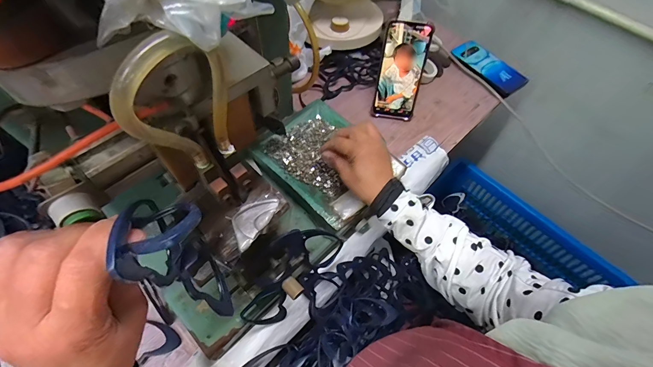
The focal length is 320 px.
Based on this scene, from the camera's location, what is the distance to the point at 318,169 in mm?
476

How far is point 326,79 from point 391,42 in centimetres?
15.3

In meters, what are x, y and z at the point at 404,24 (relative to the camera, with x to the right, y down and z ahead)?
(0.129, -0.263, 0.526)

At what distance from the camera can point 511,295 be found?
13.27 inches

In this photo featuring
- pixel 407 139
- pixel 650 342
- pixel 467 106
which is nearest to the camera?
pixel 650 342

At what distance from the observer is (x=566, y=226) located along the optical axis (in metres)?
1.166

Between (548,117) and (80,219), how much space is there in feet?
3.740

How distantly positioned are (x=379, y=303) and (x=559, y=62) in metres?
0.788

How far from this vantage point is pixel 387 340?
342 mm

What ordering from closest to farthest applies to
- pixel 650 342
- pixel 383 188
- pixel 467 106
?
pixel 650 342
pixel 383 188
pixel 467 106

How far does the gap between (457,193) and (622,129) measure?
439mm

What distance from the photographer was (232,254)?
0.941 ft

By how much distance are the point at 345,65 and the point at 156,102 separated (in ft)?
1.872

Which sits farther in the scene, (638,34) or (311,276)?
(638,34)

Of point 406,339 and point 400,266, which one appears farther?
point 400,266

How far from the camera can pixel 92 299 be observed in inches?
6.03

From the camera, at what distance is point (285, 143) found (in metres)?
0.487

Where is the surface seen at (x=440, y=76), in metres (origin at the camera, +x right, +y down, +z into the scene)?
(0.245, -0.231, 0.686)

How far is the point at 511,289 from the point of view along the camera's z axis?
0.340 m

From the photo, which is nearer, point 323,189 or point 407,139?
point 323,189

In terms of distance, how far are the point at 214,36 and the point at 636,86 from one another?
97.2cm

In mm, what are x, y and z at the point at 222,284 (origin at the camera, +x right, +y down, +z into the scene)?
(-90, 88, 278)

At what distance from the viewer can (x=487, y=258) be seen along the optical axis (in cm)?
37.1
